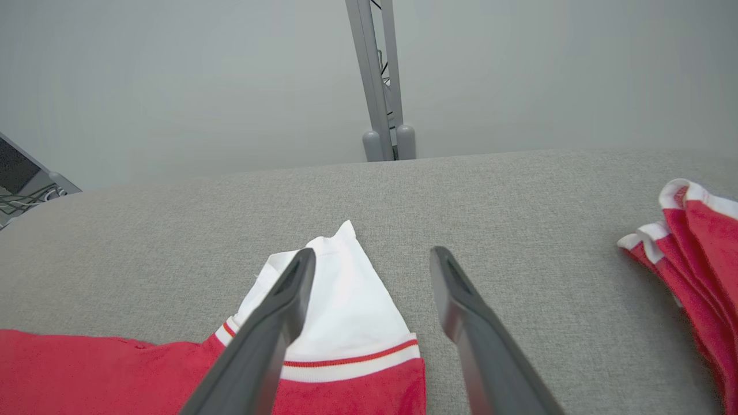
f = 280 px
The spot at (72,25) appears at a camera distance of 473 mm.
The spot at (218,76) appears at a camera distance of 535 mm.
The spot at (315,185) appears at a camera distance of 335 mm.
The spot at (236,290) appears at a camera distance of 254 mm.
